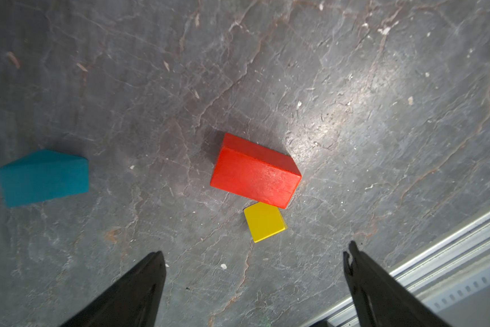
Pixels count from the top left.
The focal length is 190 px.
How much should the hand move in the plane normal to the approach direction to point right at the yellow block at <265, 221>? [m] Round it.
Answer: Right by 0.01 metres, down by 0.04 metres
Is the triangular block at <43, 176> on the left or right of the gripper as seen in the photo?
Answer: Left
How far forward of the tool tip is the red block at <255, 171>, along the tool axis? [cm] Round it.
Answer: 5 centimetres
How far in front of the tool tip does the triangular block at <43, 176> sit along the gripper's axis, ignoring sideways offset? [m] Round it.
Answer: 0.05 metres
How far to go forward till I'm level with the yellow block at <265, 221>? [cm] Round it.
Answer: 7 centimetres
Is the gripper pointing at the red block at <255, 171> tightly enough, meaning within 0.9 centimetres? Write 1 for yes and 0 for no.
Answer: 0
